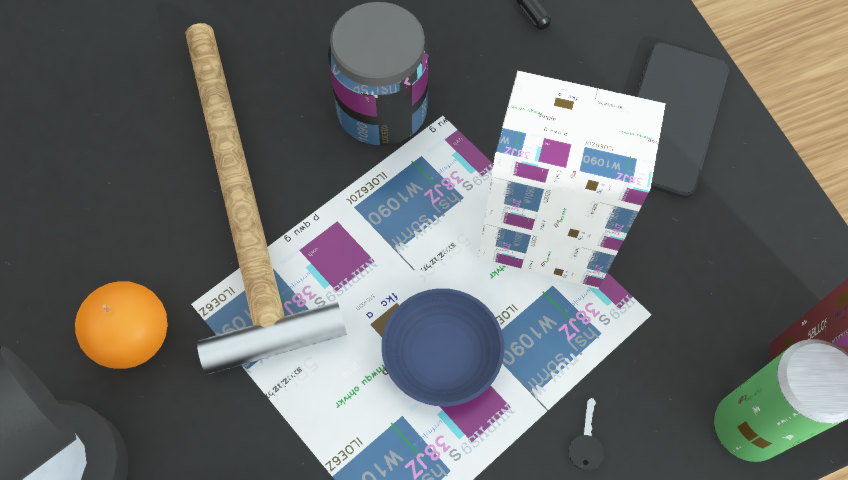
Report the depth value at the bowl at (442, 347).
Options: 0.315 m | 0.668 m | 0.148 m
0.668 m
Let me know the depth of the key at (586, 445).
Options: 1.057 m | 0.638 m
0.638 m
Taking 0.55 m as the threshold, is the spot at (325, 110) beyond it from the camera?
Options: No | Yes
Yes
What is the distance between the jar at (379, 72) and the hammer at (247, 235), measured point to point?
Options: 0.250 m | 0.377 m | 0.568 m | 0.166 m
0.166 m
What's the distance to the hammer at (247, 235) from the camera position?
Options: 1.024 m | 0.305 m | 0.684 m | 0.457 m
0.684 m
